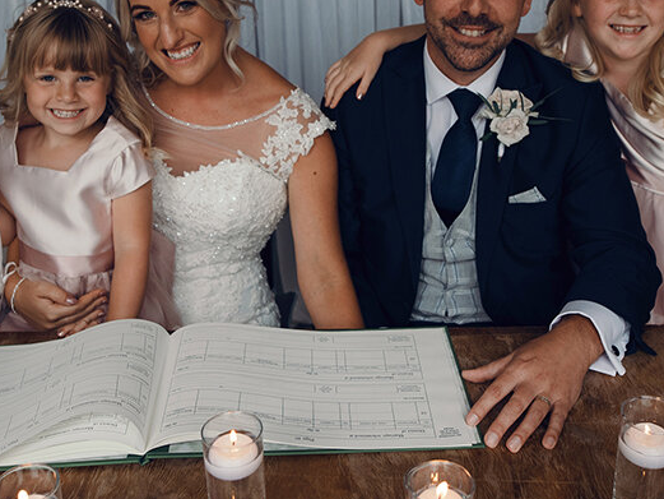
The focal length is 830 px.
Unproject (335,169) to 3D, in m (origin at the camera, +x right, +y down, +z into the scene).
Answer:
(0.01, -0.21, 2.16)

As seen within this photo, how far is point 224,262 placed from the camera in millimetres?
2275

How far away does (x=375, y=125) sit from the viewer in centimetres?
212

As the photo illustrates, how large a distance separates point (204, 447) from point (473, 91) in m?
1.34

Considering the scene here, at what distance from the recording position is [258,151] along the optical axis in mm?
2134

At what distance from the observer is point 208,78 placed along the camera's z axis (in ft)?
6.95

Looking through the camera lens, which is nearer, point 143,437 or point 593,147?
point 143,437

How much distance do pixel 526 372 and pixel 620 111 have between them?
123 cm

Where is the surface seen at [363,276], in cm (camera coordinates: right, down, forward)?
(9, 7, 225)

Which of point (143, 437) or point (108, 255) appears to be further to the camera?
point (108, 255)

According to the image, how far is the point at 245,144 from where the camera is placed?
2.14 meters

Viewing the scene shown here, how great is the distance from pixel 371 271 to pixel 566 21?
914 millimetres

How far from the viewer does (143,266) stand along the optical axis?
2030mm

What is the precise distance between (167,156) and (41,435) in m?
1.06

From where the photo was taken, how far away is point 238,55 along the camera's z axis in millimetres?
2152

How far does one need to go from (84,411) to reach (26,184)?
1054 millimetres

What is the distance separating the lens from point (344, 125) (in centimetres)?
215

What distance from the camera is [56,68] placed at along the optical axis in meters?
1.95

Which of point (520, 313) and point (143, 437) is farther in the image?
point (520, 313)

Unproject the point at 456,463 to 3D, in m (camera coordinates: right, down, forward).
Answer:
(0.16, 0.28, 1.08)

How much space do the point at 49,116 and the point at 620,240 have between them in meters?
1.36
